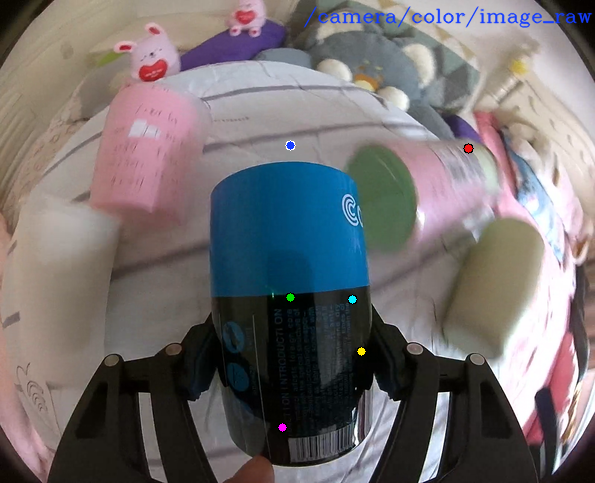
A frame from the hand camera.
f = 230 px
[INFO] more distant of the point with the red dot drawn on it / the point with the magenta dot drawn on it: The point with the red dot drawn on it.
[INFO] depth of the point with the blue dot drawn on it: 6.2 inches.
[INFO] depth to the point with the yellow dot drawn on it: 2.7 inches.
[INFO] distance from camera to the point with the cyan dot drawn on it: 2.7 inches.
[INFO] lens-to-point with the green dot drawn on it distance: 2.4 inches.
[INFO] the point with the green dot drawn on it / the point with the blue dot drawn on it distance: 5.1 inches.
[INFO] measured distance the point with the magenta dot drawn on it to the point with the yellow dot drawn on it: 1.4 inches.
